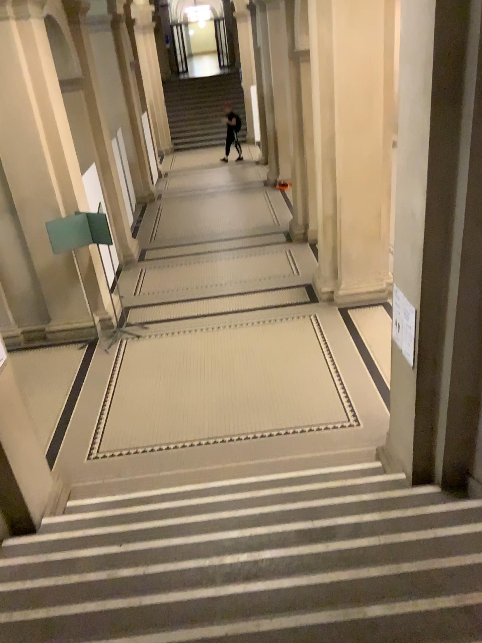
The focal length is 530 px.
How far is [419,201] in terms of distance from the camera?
10.7 feet

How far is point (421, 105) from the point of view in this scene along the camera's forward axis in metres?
2.97

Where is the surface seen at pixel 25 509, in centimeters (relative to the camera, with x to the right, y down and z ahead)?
(-160, 146, 398)

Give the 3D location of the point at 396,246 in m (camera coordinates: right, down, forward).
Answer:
(1.05, -0.46, 3.59)

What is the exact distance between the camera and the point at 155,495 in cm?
452

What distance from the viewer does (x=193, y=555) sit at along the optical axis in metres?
3.31

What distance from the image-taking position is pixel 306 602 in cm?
263

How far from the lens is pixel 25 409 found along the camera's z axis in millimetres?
4188

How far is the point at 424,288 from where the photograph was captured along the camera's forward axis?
3.42 meters

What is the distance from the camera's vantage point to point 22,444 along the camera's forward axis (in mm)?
3947

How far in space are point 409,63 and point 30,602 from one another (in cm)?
363

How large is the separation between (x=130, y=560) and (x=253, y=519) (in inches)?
34.5

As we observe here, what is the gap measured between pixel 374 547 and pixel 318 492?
109cm

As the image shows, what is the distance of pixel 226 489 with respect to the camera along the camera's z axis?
4.48 meters

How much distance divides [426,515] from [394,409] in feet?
2.68

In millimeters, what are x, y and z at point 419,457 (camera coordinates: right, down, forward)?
(1315, 1045, 3914)
